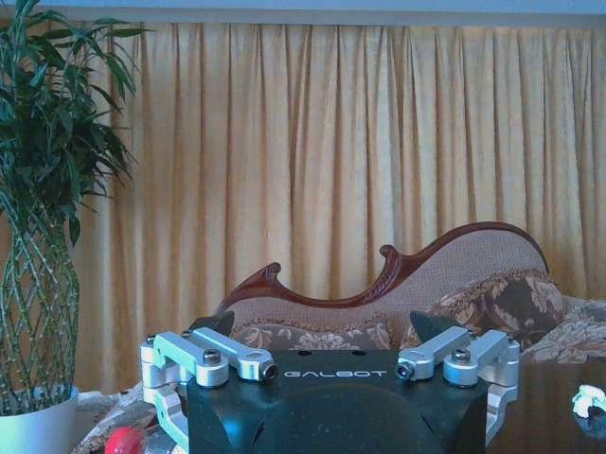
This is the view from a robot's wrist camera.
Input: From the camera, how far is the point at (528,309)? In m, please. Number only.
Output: 1.530
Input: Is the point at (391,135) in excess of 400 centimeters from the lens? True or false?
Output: false
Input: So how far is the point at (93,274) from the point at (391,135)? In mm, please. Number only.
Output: 2021
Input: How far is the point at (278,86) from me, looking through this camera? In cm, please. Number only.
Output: 231.7
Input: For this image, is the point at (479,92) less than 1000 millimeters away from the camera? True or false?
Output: false
